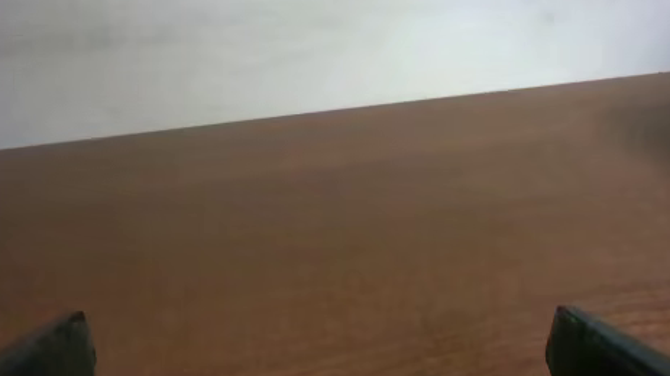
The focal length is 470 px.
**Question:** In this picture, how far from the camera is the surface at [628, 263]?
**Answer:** 0.352 metres

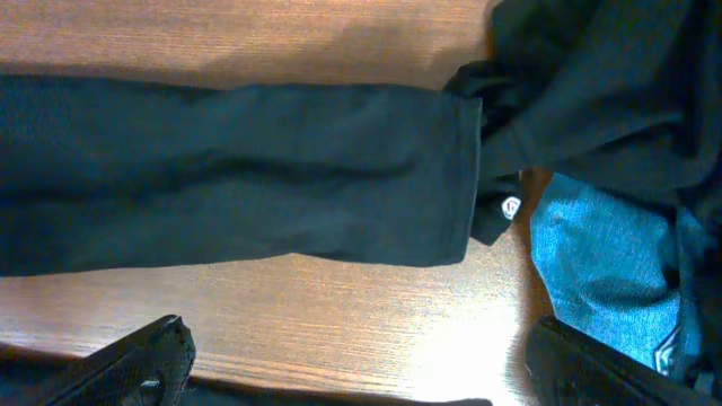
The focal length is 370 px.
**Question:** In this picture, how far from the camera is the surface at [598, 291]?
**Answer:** 0.247 metres

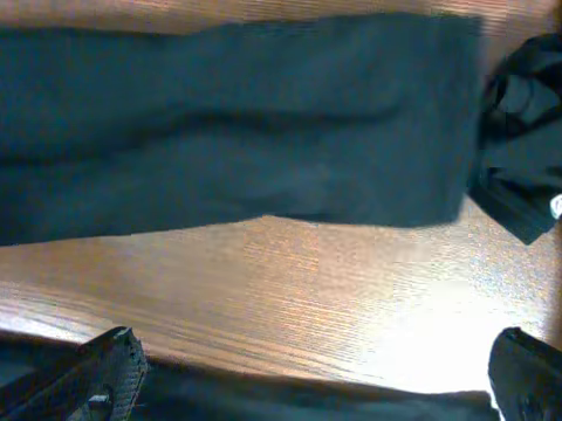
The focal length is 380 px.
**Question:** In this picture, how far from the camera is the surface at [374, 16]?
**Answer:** 0.244 metres

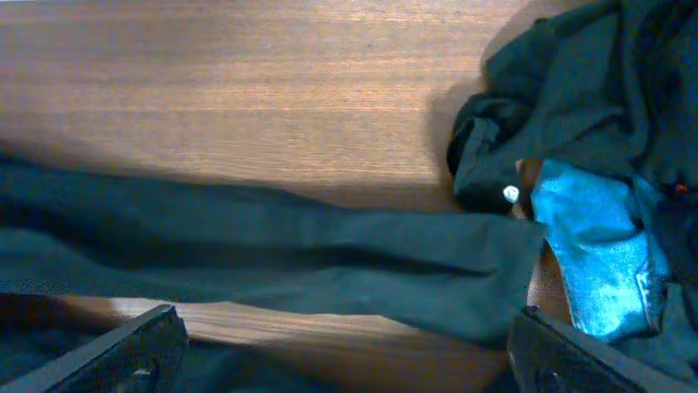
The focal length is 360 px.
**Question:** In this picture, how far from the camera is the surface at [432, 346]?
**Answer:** 0.376 metres

